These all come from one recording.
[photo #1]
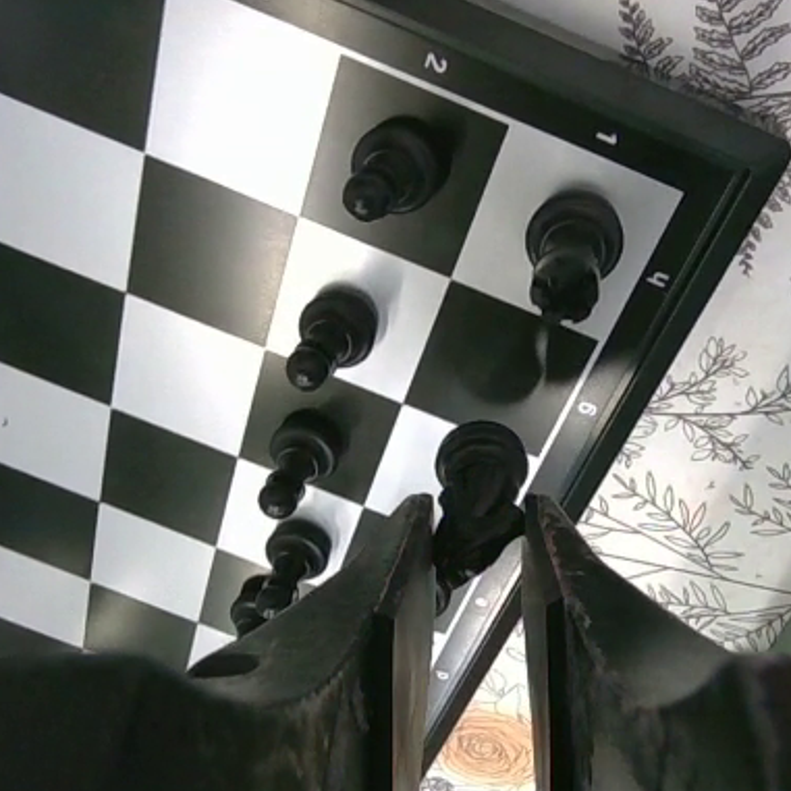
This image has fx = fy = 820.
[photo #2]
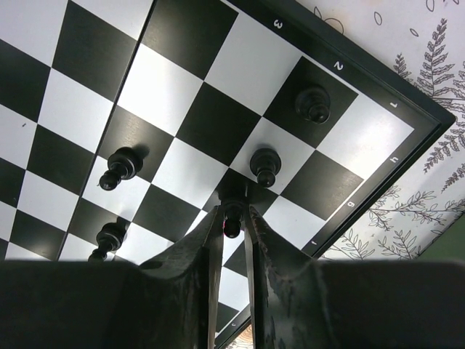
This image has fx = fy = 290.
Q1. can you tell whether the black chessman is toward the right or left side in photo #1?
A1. right

